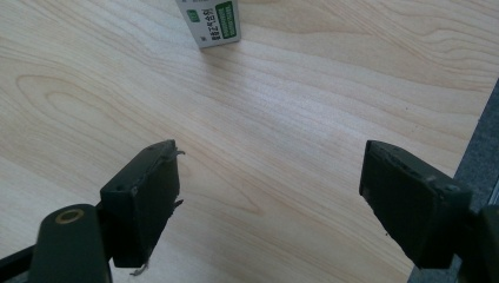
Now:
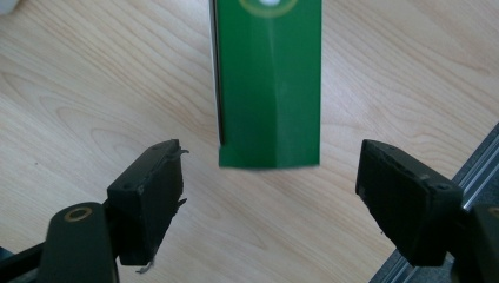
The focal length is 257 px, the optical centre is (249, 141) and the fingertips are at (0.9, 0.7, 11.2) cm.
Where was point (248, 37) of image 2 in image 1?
out of view
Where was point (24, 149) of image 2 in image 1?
out of view
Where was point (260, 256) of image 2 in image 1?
[257, 227]
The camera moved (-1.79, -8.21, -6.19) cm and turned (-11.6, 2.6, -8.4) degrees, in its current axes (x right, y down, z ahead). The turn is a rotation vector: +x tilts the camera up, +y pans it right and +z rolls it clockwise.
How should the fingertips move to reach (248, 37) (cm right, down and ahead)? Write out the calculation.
Same point in image 1: out of view, so can't triangulate
Depth ≈ 10.4 cm
Right of the camera = (x - centre x) · depth / focal length = (248 - 249) · 10.4 / 257 = 0.0 cm
Down from the camera = (y - centre y) · depth / focal length = (37 - 141) · 10.4 / 257 = -4.2 cm
From the fingertips = (right, down, depth) - fingertips = (0.0, -4.2, 10.4) - (0.9, 0.7, 11.2) = (-0.9, -4.9, -0.8) cm
If I closed now, would that point be between the fingertips? no
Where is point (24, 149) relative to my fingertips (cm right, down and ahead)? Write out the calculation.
Same point in image 1: out of view, so can't triangulate
Depth ≈ 20.2 cm
Right of the camera ≈ -17.9 cm
Down from the camera ≈ 0.6 cm
From the fingertips = (right, down, depth) - fingertips = (-17.9, 0.6, 20.2) - (0.9, 0.7, 11.2) = (-18.8, -0.1, 9.0) cm
If I closed now, would that point be between the fingertips? no
